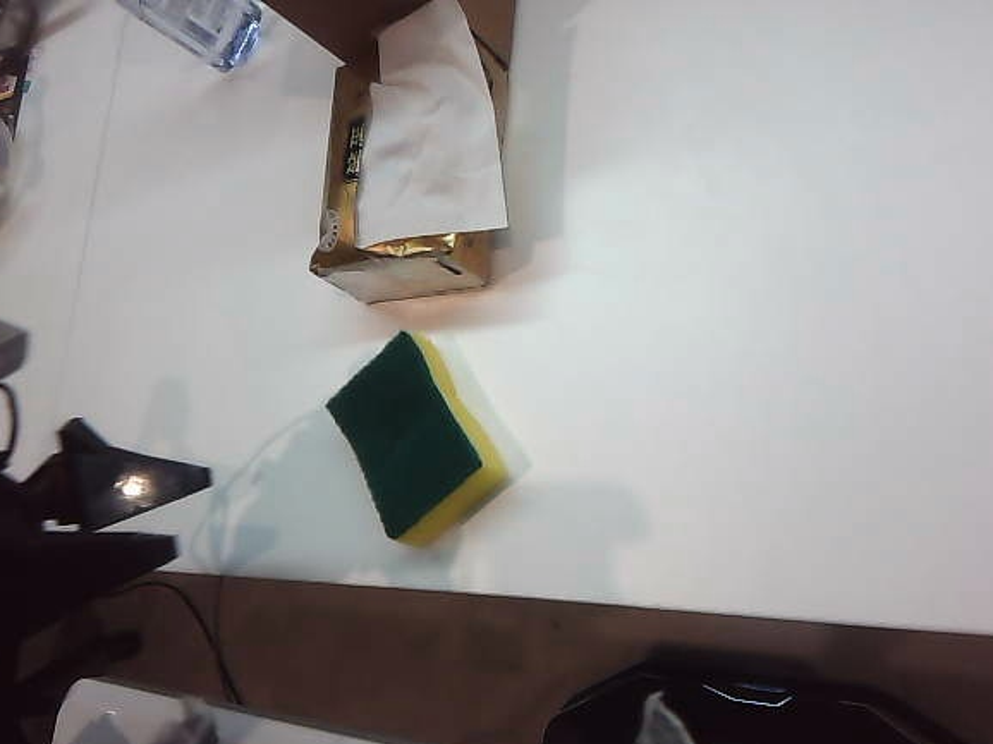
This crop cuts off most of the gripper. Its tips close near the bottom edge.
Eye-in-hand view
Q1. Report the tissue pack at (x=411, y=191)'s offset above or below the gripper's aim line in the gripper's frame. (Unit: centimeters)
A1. down: 4.1 centimetres

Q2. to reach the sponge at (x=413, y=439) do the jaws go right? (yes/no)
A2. no

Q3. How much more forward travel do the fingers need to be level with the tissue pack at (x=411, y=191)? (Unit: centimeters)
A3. 36.6 centimetres

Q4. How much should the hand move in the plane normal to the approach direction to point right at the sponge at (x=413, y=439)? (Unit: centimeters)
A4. left: 4.8 centimetres; down: 15.7 centimetres

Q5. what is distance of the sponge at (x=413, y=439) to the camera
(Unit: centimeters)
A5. 43.0 centimetres

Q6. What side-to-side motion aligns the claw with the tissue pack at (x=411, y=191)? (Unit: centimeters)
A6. left: 5.0 centimetres

